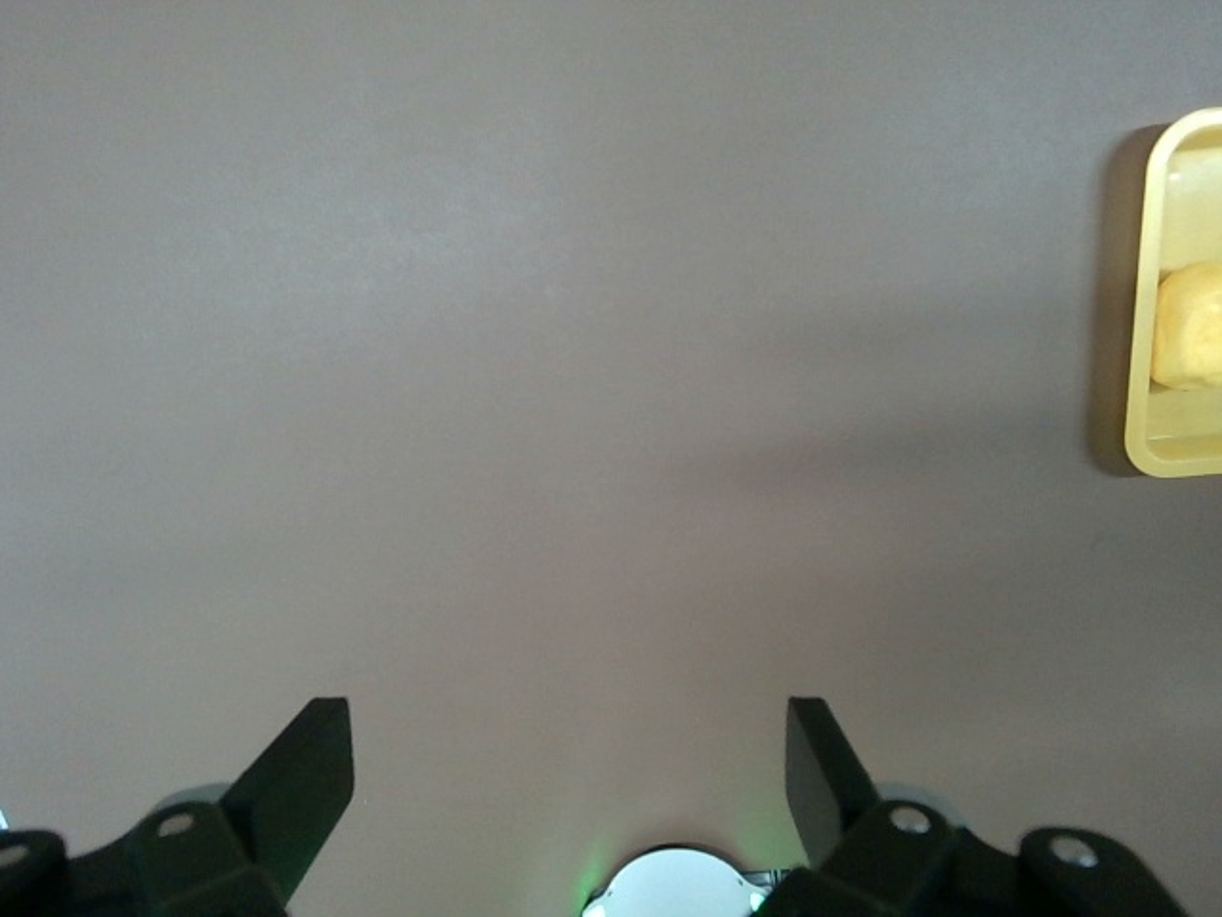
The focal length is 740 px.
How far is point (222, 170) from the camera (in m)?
0.567
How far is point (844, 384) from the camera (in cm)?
58.3
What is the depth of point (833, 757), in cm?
12.4
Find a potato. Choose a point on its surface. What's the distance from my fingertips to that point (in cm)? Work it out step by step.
Where the fingertips would meet: at (570, 746), depth ≈ 16.4 cm
Potato: at (1188, 325), depth ≈ 52.2 cm
Forward = object depth - fingertip depth = 52.2 - 16.4 = 35.8 cm
Right of the fingertips ≈ 41.7 cm
Down from the fingertips ≈ -16.2 cm
Total distance = √(forward² + right² + down²) = √(35.8² + 41.7² + (-16.2)²) = 57.3 cm
